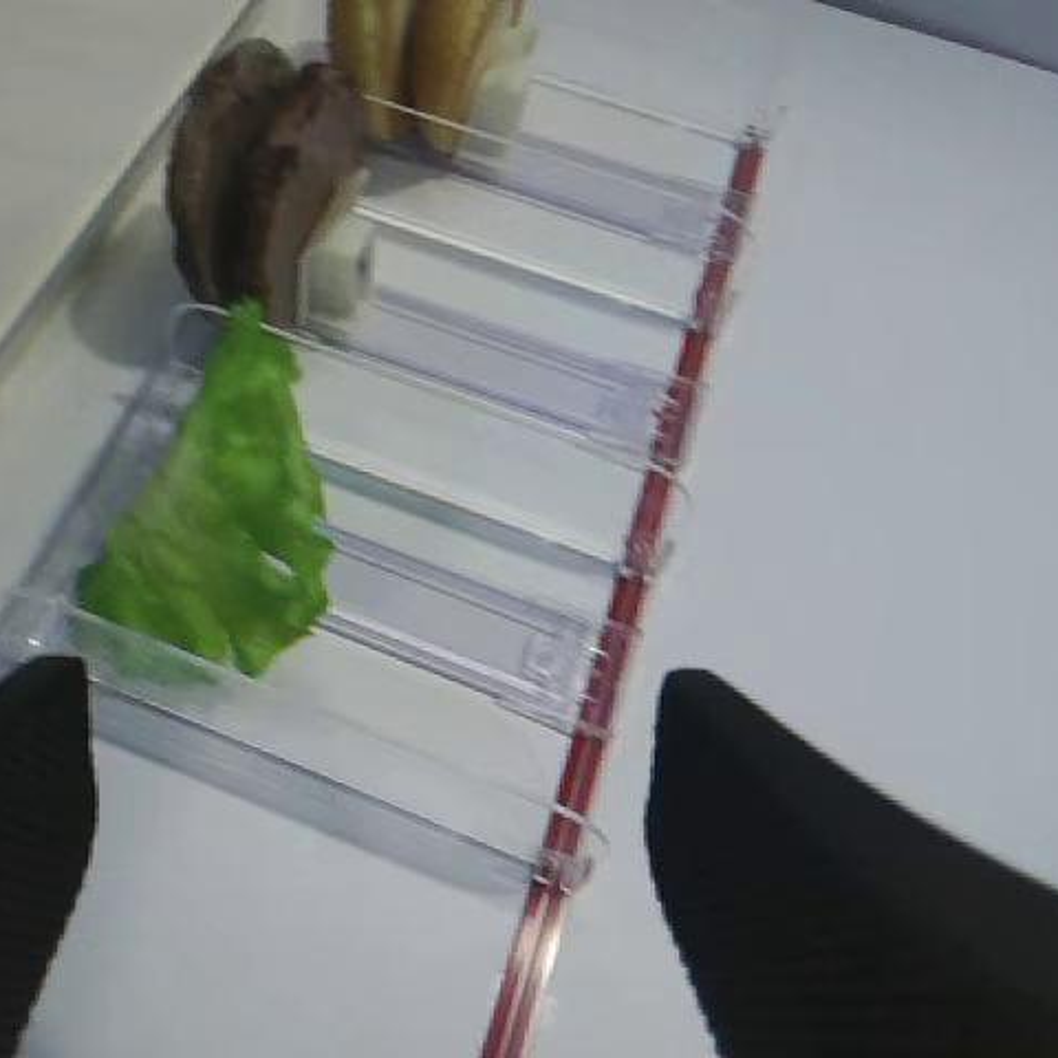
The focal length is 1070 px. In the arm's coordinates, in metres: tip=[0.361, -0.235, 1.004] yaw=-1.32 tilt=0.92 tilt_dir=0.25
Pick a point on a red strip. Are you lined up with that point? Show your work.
Red strip: pixel (541, 926)
Where the gripper would land if lowered vertically: (375, 967)
Gap right in the image ≈ 0.047 m
Gap up in the image ≈ 0.011 m
Image right, in the arm's axes = (cos(yaw), sin(yaw)) = (cos(-1.32), sin(-1.32)) = (0.248, -0.969)
Image up, in the arm's axes = (-sin(yaw), cos(yaw)) = (0.969, 0.248)
Move = gap right × image right + gap up × image up = 0.047 × (0.248, -0.969) + 0.011 × (0.969, 0.248) = (0.022, -0.043) m
Target = tip + move = (0.361, -0.235) + (0.022, -0.043) = (0.383, -0.278) m
Distance to move = √(0.022² + (-0.043)²) = 0.048 m
Lined up (within 0.02 m)? 0.048 ≥ 0.02, so no
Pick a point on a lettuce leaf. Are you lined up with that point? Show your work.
Lettuce leaf: pixel (212, 563)
Where the gripper would land if lowered vertically: (375, 967)
Gap right in the image ≈ -0.046 m
Gap up in the image ≈ 0.095 m
Image right, in the arm's axes = (cos(yaw), sin(yaw)) = (cos(-1.32), sin(-1.32)) = (0.248, -0.969)
Image up, in the arm's axes = (-sin(yaw), cos(yaw)) = (0.969, 0.248)
Move = gap right × image right + gap up × image up = -0.046 × (0.248, -0.969) + 0.095 × (0.969, 0.248) = (0.081, 0.068) m
Target = tip + move = (0.361, -0.235) + (0.081, 0.068) = (0.442, -0.167) m
Distance to move = √(0.081² + 0.068²) = 0.106 m
Lined up (within 0.02 m)? 0.106 ≥ 0.02, so no
